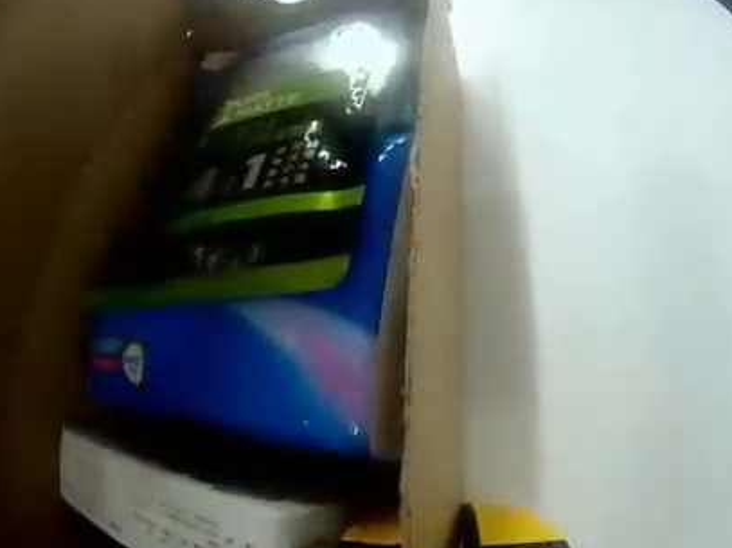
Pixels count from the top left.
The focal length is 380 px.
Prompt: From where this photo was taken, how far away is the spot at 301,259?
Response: around 9.7 cm

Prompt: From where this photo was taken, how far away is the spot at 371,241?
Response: around 9.6 cm

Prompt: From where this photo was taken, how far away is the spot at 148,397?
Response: around 10.3 cm

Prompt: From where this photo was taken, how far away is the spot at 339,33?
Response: around 15.9 cm

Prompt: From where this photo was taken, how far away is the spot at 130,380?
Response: around 10.7 cm

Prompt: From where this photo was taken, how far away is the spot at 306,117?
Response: around 12.8 cm

